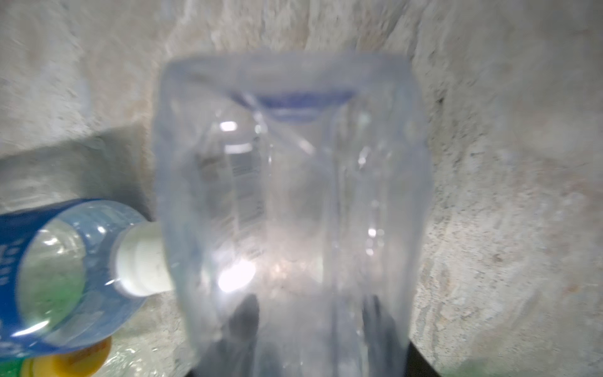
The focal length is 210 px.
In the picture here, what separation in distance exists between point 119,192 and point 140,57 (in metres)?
0.074

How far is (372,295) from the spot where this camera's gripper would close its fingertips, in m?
0.048

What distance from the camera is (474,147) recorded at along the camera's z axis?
11.6 cm

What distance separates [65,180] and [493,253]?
0.863 feet

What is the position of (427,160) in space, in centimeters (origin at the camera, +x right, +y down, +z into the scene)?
(6.5, -1.3, 11.8)

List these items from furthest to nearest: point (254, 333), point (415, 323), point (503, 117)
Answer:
point (415, 323) > point (503, 117) > point (254, 333)

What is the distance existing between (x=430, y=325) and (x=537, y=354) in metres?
0.075

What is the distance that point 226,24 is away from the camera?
0.357 feet

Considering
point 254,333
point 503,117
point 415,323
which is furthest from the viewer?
point 415,323

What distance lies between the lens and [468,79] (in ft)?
0.358

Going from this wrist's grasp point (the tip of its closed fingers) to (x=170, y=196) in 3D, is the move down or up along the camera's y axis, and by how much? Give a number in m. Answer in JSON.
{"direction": "up", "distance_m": 0.044}

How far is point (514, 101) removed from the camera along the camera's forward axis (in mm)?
110

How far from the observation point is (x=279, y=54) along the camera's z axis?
11.1 centimetres

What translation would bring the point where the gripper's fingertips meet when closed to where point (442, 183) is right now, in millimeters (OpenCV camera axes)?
(76, -52, 26)

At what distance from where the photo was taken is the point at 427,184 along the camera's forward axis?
0.121m

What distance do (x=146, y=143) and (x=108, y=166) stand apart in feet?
0.095

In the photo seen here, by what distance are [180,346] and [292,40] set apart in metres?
0.201

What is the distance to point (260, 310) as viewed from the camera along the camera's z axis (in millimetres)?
123

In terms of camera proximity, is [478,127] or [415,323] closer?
[478,127]

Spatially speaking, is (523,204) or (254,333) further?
(523,204)

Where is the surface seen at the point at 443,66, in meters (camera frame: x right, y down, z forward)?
(0.068, -0.057, 0.108)

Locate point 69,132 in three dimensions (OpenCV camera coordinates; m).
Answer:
(-0.140, -0.029, 0.124)

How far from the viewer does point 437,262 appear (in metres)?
0.131

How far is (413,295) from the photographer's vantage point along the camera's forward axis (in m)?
0.135

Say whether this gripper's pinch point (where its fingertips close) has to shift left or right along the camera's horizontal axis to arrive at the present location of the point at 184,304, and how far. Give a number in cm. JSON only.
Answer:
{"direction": "left", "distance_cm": 8.0}

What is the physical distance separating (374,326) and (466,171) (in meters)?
0.094
